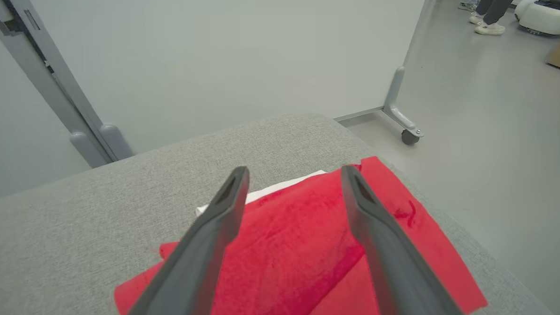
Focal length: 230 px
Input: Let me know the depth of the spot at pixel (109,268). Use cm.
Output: 22.4
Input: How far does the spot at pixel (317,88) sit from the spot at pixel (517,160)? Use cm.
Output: 75.3
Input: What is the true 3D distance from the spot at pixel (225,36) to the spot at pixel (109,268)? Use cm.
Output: 53.8
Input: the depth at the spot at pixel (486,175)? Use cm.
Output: 73.3
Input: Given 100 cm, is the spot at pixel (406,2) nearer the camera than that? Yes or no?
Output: Yes.
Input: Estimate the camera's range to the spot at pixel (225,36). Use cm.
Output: 57.1
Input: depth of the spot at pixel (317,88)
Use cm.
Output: 77.4
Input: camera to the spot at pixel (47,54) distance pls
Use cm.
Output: 45.8
